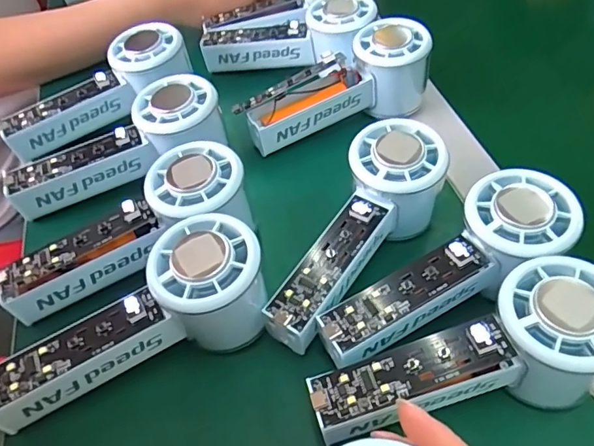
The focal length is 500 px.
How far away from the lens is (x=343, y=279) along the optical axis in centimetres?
27.4

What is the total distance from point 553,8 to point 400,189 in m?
1.667

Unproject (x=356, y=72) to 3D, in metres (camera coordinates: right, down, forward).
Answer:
(0.046, -0.117, 0.389)

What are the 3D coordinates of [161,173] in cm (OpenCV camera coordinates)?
(-8.0, -2.9, 29.4)

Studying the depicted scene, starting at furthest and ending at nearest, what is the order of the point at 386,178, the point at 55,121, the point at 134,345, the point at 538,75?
the point at 538,75
the point at 55,121
the point at 386,178
the point at 134,345

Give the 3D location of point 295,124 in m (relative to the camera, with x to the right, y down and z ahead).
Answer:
(-0.001, -0.074, 0.374)

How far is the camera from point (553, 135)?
188.2cm

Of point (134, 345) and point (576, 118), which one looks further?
point (576, 118)

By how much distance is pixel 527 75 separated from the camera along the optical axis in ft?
5.864

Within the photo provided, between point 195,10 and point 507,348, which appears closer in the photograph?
point 507,348

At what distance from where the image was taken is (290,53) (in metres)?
0.436

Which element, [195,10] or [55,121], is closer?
[55,121]

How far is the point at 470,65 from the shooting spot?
1839mm

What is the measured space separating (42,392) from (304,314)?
13.2cm

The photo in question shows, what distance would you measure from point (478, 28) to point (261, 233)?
1633 mm

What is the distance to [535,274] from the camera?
24.2 cm

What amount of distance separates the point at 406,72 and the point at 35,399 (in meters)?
0.317

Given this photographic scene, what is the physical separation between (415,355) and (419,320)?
0.121 feet

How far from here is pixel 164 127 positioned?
12.72 inches

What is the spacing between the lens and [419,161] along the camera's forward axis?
0.289m

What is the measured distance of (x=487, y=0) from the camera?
1651 mm

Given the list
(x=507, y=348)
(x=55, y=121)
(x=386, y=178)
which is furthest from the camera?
(x=55, y=121)

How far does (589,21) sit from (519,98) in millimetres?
334
